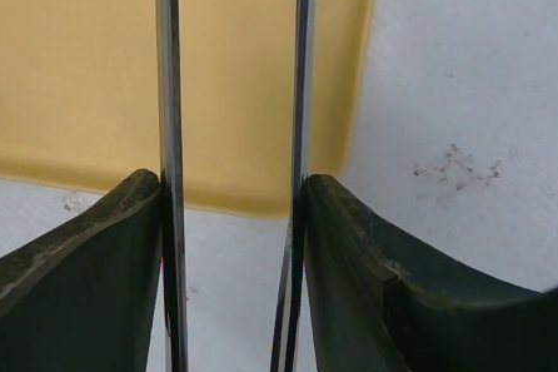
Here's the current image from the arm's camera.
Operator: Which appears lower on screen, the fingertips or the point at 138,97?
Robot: the fingertips
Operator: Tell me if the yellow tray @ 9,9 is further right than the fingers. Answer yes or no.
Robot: no
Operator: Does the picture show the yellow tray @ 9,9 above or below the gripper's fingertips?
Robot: above
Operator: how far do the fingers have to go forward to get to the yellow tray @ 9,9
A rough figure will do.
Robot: 11 cm
